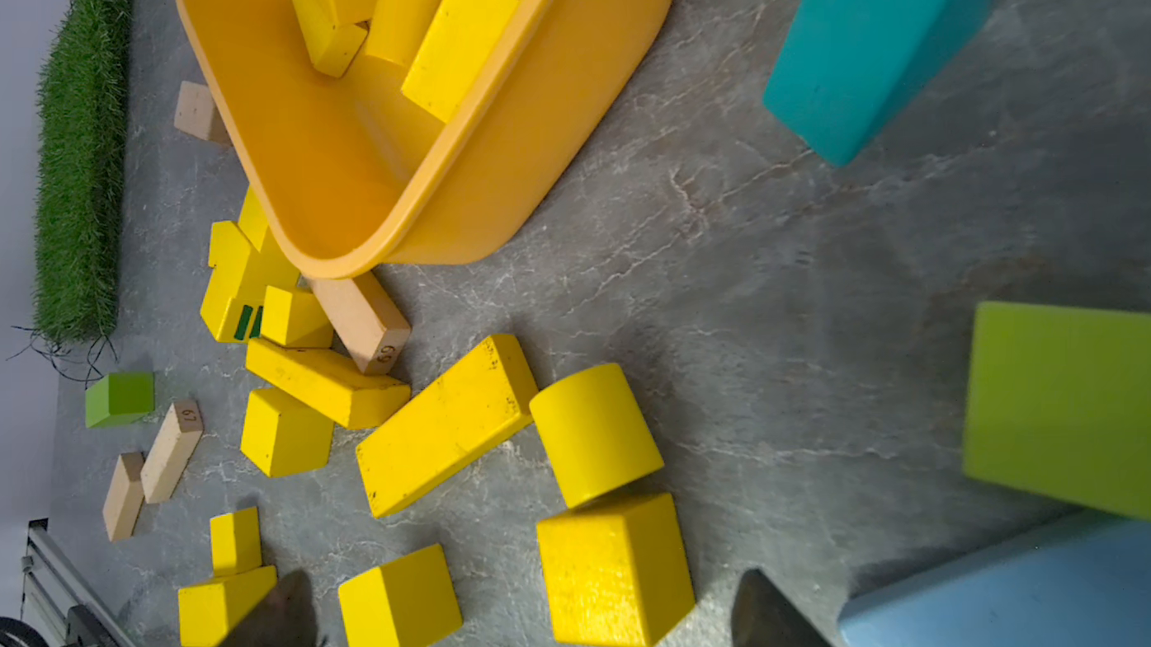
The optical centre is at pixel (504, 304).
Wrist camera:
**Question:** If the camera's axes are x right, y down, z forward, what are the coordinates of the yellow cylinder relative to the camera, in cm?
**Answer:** [2.1, 3.6, 15.3]

